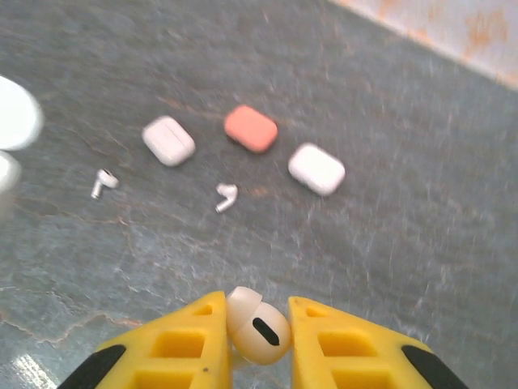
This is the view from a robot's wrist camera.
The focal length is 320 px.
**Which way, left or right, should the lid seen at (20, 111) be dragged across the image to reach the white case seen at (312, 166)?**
right

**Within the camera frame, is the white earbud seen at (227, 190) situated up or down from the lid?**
down

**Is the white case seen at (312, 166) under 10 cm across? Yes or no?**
yes

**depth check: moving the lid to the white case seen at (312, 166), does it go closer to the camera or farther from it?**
farther

